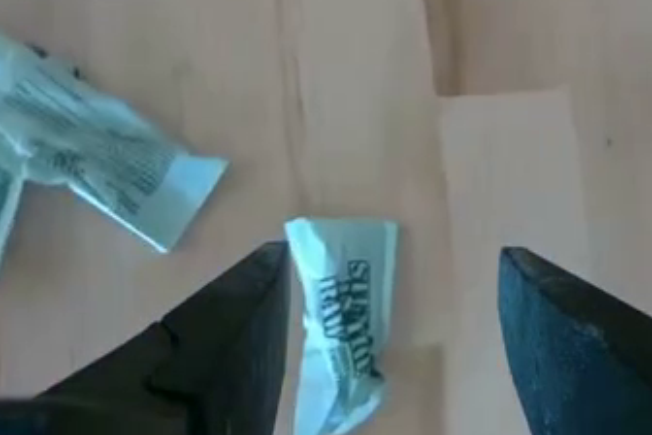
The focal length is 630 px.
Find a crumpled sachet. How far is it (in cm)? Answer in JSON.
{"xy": [340, 329], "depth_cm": 16.3}
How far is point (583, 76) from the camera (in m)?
0.196
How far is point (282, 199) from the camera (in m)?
0.172
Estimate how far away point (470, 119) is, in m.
0.186
